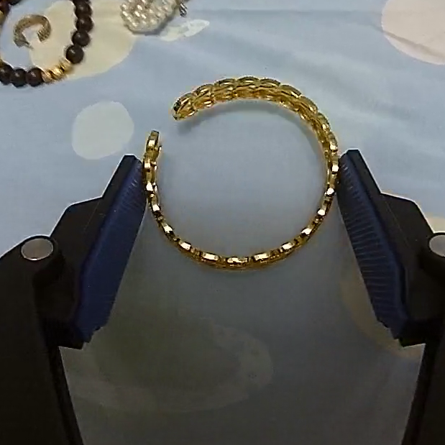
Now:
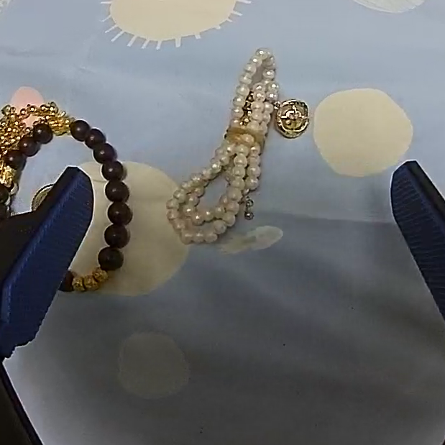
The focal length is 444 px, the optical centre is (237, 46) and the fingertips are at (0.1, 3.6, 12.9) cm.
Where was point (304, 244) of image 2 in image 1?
[225, 28]
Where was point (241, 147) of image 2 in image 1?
out of view
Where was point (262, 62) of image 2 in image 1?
out of view
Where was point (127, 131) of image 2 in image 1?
out of view
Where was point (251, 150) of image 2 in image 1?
out of view
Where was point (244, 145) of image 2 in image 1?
out of view
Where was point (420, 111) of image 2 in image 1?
out of view
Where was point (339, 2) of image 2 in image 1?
out of view
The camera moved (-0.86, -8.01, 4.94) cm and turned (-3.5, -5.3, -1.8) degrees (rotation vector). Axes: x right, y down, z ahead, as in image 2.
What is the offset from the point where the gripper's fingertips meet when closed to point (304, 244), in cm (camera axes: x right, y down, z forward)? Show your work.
Match in image 1: (225, 28)
Lens distortion: large, but it mostly cancels out here
Without the rotation = (225, 28) rotated by (3.5, 5.3, 1.8) degrees = (267, 1)
Shift in y = 1 - 244 = -243 px
Pixels from centre = 1 - 46 = -45 px
Depth = (focal length × move down - pixels from centre × move ahead) / shift = (444 × (-8.01) - (-45) × 4.94) / (-243) = (-3556.44 - (-222.3)) / (-243) = -3334.14 / (-243) = 13.7 cm
Right of the camera ≈ 2.2 cm
Down from the camera ≈ 6.7 cm
Offset = (right, down, depth) - fingertips = (2.2, 6.7, 13.7) - (0.1, 3.6, 12.9) = (2.1, 3.1, 0.8) cm
Would closing now pinch that exact spot? no
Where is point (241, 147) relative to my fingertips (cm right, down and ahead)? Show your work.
Match in image 1: out of view, so can't triangulate
Depth ≈ 14.1 cm
Right of the camera = (x - centre x) × depth / focal length = (241 - 237) × 14.1 / 444 = 0.1 cm
Down from the camera = (y - centre y) × depth / focal length = (147 - 46) × 14.1 / 444 = 3.2 cm
Offset = (right, down, depth) - fingertips = (0.1, 3.2, 14.1) - (0.1, 3.6, 12.9) = (0.0, -0.4, 1.2) cm
Would closing now pinch that exact spot? maybe
